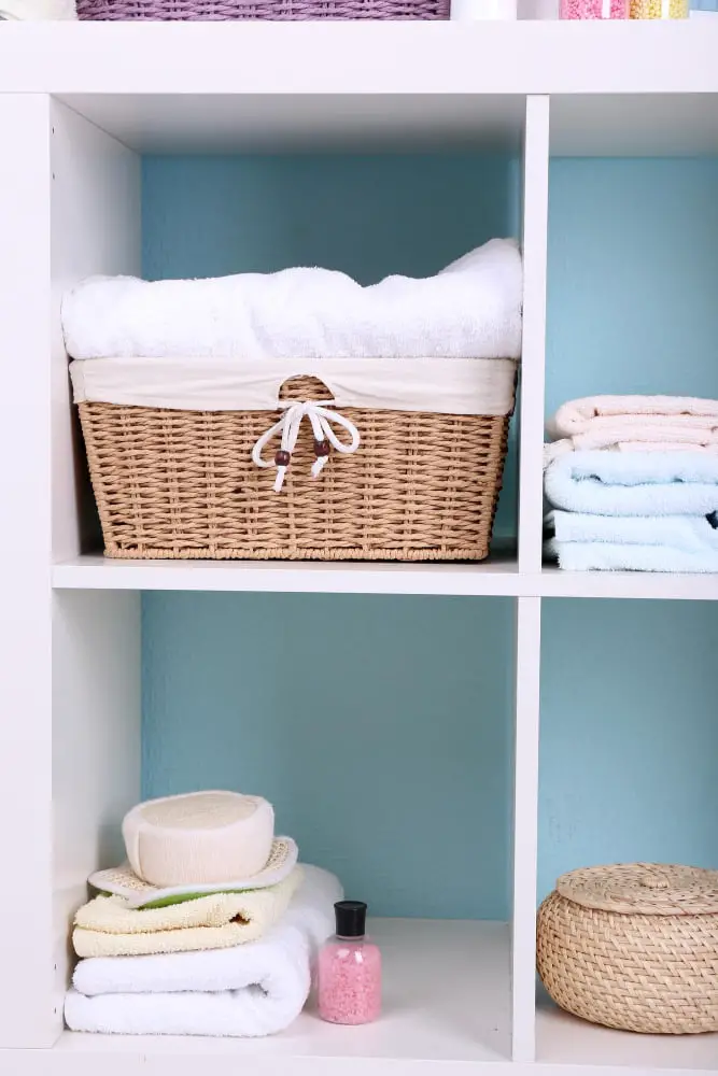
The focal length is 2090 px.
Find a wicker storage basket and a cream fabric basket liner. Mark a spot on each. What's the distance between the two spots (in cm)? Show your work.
Wicker storage basket: at (309, 515), depth ~ 152.0 cm
Cream fabric basket liner: at (273, 371), depth ~ 149.0 cm
Gap in the image plane ~ 10.5 cm
Depth gap = 152.0 - 149.0 = 3.0 cm
Straight-line distance = sqrt(gap in the image plane**2 + depth gap**2) = sqrt(10.5**2 + 3.0**2) = 10.9 cm
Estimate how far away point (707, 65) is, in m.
1.428
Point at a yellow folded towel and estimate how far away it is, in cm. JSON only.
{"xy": [180, 921], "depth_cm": 150.6}
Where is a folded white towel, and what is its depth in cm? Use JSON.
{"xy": [305, 313], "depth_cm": 147.6}
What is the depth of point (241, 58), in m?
1.446
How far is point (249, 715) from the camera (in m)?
1.776
